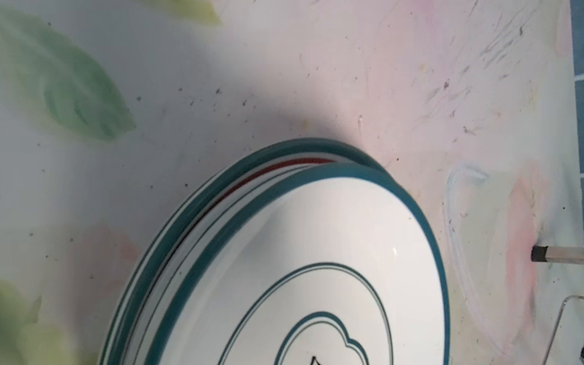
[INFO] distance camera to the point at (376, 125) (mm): 244
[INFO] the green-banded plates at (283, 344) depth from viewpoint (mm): 147
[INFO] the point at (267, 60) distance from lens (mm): 183
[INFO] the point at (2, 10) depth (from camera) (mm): 109
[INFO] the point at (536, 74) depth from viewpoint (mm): 419
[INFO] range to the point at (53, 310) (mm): 111
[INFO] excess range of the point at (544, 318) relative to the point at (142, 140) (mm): 345
